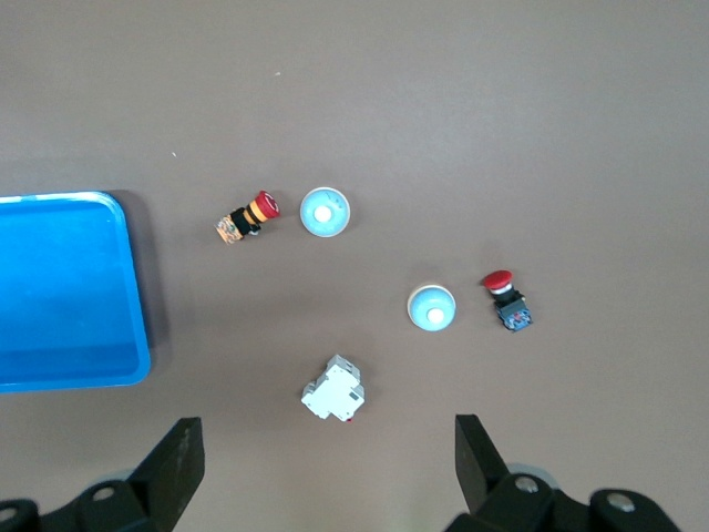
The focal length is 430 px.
Input: Which way should I jog the tool to line it up with the bells at (326, 212), left or right? Return JSON.
Output: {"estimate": "left"}
Input: Give the straight-line distance between the white circuit breaker at (332, 394) and the tool tip. Give it in millimeters. Return JSON.
Output: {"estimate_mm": 430}
Input: Along the gripper's pointing direction, would the bells at (326, 212) lie beyond a 200 millimetres advance? Return JSON.
Output: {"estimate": true}
Input: For pointing straight at the bells at (326, 212), is the needed shift up or down in the camera frame? Return JSON.
Output: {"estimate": "up"}
